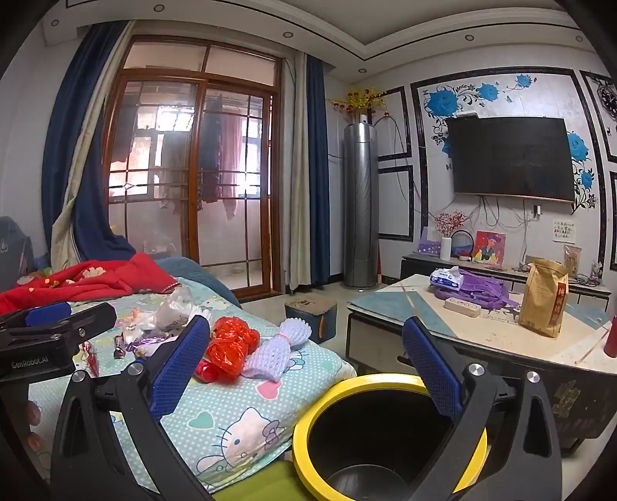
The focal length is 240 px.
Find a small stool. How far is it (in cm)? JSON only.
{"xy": [316, 308], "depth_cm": 139.2}
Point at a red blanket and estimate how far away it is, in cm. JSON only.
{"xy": [108, 280], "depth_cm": 51.7}
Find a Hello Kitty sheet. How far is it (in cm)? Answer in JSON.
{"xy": [228, 430], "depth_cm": 18.9}
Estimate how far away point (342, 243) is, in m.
2.70
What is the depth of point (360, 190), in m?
2.34
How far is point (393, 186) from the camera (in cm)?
239.0
